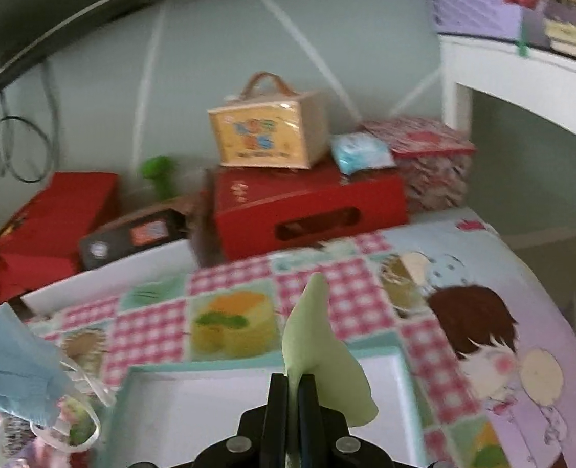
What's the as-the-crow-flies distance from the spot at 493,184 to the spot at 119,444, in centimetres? 110.1 cm
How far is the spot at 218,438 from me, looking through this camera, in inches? 9.5 in
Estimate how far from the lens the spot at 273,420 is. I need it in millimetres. 79 mm
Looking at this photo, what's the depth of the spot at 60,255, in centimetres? 44.7 cm
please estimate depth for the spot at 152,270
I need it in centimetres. 48.3 cm
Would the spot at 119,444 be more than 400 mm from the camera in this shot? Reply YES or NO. NO
